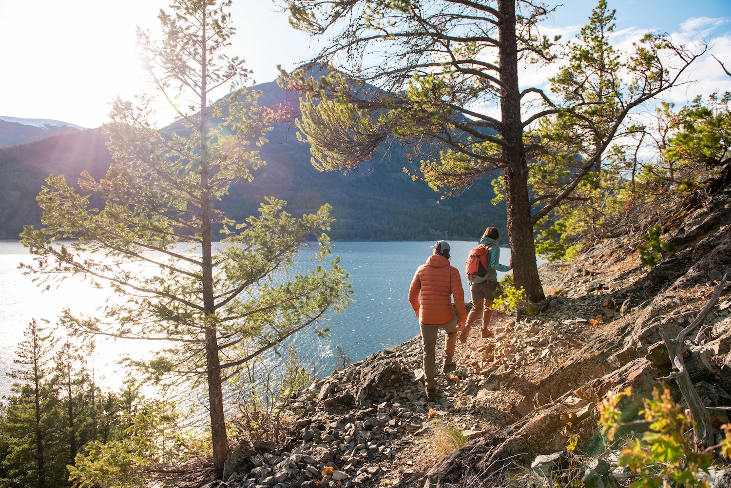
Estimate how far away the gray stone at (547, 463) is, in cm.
246.7
